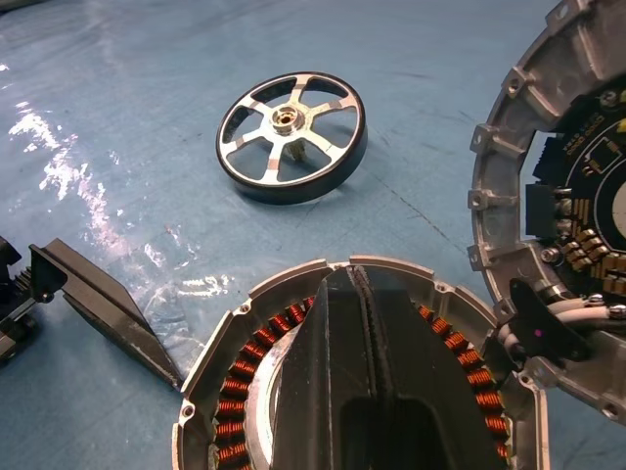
Does the spoked wheel measure less than 200 mm from side to side? Write 1 for yes and 0 for no.
1
Camera-wise, the spoked wheel or the lid at (563, 88), which is closer?
The lid
